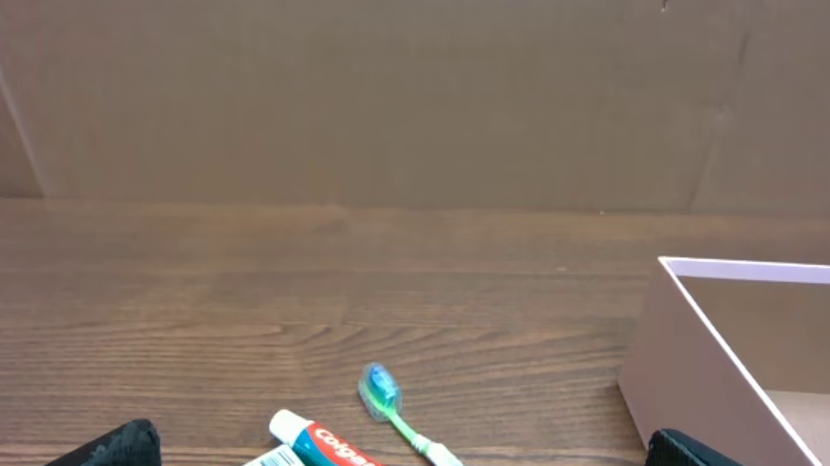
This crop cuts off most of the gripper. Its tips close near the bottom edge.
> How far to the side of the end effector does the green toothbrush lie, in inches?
I'd say 0.6 in left.
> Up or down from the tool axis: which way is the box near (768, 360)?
Move down.
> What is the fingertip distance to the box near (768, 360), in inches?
About 13.8 in.
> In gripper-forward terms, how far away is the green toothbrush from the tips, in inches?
Approx. 7.2 in.
